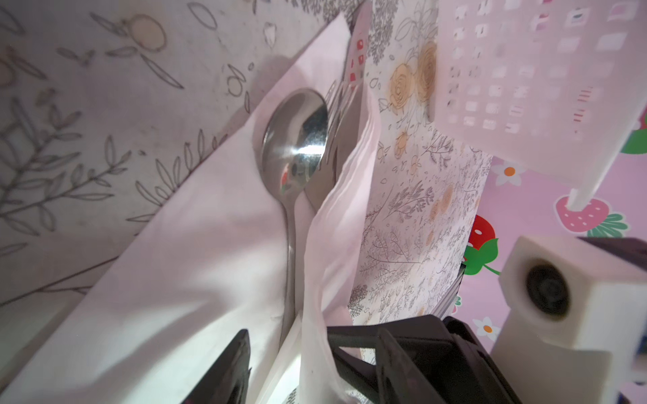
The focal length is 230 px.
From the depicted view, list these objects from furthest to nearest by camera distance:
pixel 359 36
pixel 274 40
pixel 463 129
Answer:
pixel 463 129 > pixel 359 36 > pixel 274 40

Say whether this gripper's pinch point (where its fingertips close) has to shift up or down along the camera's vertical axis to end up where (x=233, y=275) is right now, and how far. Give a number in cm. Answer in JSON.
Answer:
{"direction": "up", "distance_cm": 2.4}

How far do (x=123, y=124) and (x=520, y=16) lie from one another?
18.8 cm

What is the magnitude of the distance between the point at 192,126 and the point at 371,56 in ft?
0.34

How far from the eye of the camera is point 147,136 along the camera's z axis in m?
0.07

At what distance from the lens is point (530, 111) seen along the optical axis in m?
0.14

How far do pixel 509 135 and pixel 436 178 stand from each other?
0.11 metres

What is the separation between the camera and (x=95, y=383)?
0.08 m

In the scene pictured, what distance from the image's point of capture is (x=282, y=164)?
0.333 feet

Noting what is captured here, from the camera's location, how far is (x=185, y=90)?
0.07m

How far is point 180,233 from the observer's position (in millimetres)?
83

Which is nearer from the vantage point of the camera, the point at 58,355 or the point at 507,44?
the point at 58,355

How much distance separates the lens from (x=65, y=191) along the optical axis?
0.06m

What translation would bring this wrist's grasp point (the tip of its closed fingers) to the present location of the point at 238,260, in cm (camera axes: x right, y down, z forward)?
(-3.4, -3.0, 0.9)

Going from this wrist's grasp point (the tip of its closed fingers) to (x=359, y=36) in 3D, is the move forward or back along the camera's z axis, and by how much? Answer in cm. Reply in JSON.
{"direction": "forward", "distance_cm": 2.1}

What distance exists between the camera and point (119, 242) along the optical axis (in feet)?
0.23

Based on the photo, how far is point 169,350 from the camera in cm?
9.2

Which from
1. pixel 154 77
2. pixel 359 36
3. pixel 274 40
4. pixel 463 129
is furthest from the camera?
pixel 463 129

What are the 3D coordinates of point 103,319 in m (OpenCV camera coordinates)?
(-0.069, 0.033, 0.073)

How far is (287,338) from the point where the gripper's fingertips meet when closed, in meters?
0.06

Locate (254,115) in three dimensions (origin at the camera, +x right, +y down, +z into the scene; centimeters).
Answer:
(-2.4, -3.6, 9.0)

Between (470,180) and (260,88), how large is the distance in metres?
0.40

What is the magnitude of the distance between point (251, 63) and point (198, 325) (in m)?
0.10

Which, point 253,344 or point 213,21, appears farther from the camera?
point 253,344

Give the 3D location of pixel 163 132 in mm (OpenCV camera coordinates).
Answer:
(-48, -24, 72)

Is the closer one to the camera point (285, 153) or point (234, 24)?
point (234, 24)

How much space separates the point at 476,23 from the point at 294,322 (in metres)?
0.21
